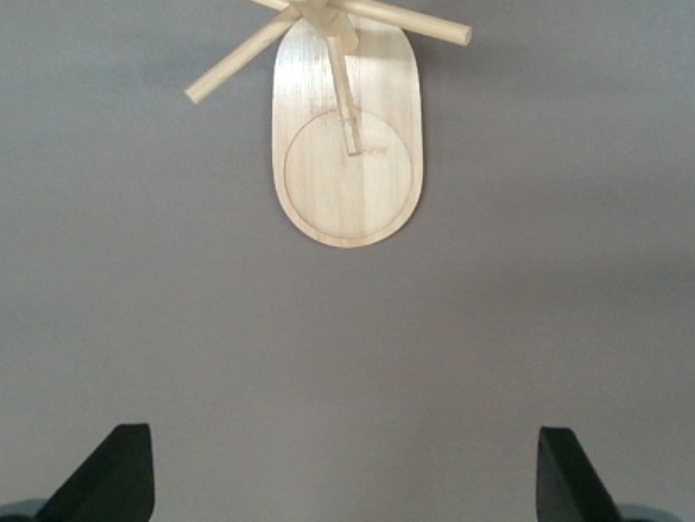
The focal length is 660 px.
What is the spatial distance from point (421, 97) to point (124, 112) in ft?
0.902

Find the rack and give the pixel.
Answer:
(345, 151)

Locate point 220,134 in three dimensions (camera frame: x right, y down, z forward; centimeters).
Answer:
(-11.7, -11.8, 60.8)

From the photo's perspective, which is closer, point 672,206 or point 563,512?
point 563,512

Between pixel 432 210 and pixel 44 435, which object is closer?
pixel 432 210

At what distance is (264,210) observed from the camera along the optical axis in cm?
62.1

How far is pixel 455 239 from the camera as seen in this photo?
615 millimetres

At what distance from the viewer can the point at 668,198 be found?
593 millimetres

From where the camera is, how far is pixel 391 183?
597 millimetres

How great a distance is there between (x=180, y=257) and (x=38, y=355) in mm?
177

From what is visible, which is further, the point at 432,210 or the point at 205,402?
the point at 205,402

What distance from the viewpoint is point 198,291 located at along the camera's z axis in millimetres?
643

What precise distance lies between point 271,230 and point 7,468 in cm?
37.1

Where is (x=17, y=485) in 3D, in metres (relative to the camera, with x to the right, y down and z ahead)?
(-0.336, 0.228, 0.701)

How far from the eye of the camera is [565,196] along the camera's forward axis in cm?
59.9

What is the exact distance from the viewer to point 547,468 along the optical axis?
0.143 m

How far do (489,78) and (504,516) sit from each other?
1.433 ft

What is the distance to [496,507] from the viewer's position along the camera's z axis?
26.48 inches
